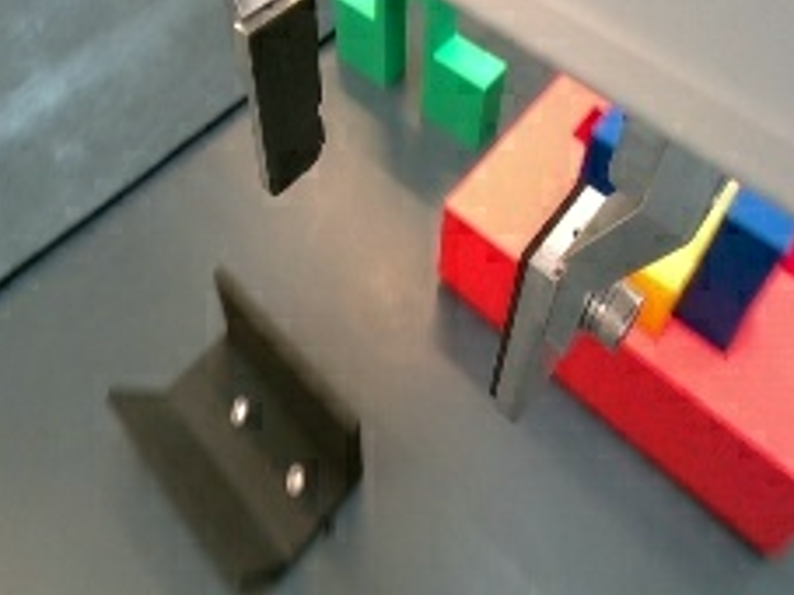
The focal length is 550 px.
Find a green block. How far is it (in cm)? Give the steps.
Pixel: (463, 82)
Edges: (426, 85), (498, 98)
Span in pixels = √((498 - 426)² + (98 - 85)²) = 73 px
Physical span ≈ 6.0 cm
Distance = focal length × physical span / span in pixels = 550 × 6.0 / 73 = 45.2 cm
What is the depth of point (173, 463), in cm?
29.3
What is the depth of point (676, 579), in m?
0.290
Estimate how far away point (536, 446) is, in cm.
32.7
